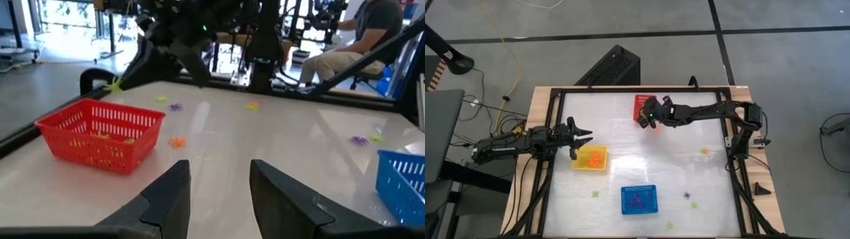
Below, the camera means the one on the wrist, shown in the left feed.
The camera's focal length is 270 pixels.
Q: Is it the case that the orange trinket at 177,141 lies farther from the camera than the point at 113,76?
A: No.
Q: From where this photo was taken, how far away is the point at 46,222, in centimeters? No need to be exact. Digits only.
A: 26
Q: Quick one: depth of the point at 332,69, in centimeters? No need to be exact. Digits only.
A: 185
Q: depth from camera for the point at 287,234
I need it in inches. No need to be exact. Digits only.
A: 3
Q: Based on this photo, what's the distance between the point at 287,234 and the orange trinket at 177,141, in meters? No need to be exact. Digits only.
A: 0.38
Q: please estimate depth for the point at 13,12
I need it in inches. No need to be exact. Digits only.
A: 112
